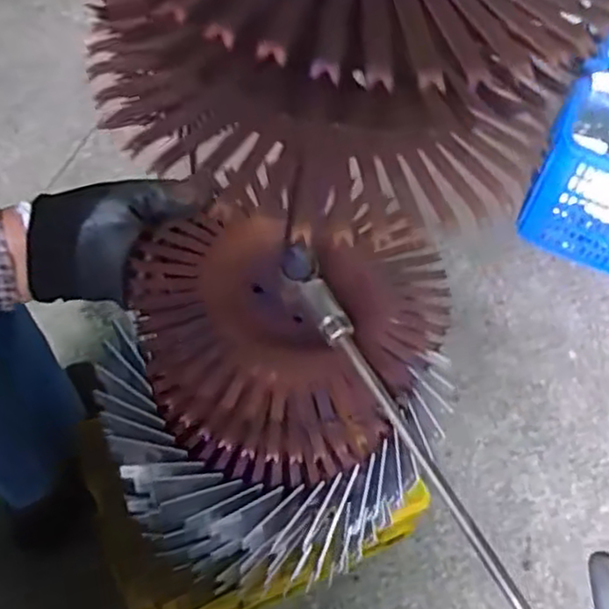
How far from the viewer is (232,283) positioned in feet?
1.752

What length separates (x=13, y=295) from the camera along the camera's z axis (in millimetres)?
496

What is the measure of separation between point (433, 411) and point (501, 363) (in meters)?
0.490

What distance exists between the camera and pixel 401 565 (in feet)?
3.148

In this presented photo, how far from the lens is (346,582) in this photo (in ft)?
3.058

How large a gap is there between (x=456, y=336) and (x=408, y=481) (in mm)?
531

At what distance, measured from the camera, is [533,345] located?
1.136 metres

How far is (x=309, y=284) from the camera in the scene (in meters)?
0.513

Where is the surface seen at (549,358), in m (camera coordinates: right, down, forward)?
(0.410, 0.091, 1.125)

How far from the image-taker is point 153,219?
0.544 m

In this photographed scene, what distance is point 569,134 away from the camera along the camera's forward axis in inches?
43.12

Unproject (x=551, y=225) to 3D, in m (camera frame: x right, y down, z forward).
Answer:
(0.435, -0.138, 1.190)

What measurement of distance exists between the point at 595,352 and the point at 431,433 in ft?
2.045

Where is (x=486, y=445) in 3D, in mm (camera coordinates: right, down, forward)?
(285, 220, 1053)

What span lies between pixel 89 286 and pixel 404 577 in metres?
0.651

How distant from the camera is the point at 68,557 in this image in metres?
0.980

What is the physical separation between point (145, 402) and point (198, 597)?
284 mm
